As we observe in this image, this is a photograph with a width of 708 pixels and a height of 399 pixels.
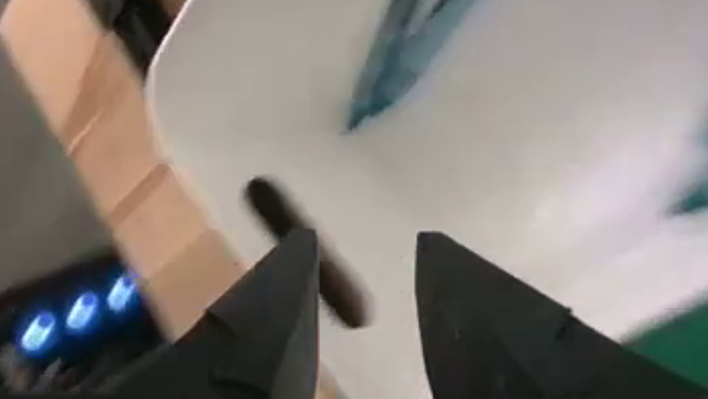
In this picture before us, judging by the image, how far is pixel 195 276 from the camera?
0.35 metres

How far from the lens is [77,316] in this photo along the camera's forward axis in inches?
58.22

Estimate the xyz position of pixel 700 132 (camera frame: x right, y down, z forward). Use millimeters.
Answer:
(98, -19, 191)

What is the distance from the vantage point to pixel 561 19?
0.20m

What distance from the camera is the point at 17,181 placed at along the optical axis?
1995 mm

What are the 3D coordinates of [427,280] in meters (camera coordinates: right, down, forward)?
(0.011, 0.012, 0.099)

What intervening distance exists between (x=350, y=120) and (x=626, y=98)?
0.310 feet

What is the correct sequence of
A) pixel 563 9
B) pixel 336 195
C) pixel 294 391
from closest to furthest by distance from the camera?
pixel 294 391, pixel 563 9, pixel 336 195

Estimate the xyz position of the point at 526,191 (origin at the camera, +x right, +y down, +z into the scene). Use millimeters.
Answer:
(58, -3, 226)

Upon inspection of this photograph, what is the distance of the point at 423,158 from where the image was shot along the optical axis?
24.1 centimetres

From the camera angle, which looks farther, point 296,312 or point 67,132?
point 67,132

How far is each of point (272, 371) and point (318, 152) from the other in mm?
175

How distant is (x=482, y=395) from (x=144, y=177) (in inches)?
11.59

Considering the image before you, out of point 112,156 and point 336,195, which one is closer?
point 336,195

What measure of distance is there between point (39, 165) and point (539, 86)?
195.1cm

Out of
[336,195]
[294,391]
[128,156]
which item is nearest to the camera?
[294,391]

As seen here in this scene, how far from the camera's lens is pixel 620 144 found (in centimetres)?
20.4

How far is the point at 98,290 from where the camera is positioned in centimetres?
150.5

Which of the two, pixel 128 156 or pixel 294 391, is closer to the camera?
pixel 294 391

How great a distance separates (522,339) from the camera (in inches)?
2.83

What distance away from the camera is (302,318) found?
7.8 centimetres

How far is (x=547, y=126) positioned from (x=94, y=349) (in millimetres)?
1502

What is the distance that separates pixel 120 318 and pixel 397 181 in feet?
4.64
